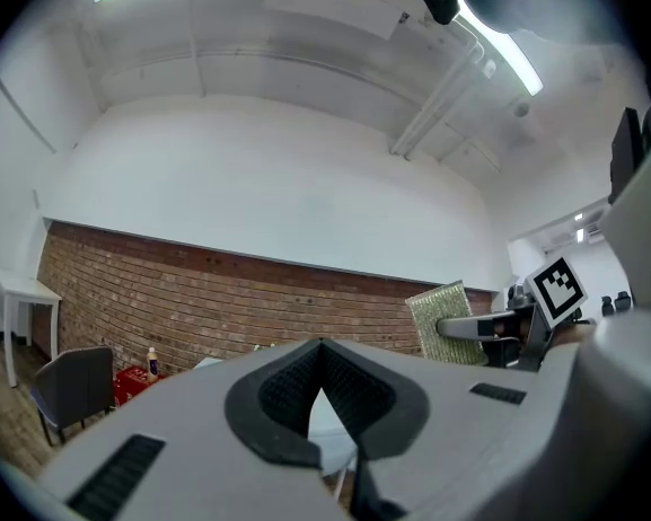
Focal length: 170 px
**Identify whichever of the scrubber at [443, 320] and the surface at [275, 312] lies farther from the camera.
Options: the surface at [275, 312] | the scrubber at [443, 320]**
the surface at [275, 312]

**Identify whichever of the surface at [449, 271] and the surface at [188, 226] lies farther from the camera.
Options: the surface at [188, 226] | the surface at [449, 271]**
the surface at [449, 271]

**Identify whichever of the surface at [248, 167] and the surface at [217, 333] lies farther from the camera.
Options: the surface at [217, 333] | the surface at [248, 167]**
the surface at [248, 167]

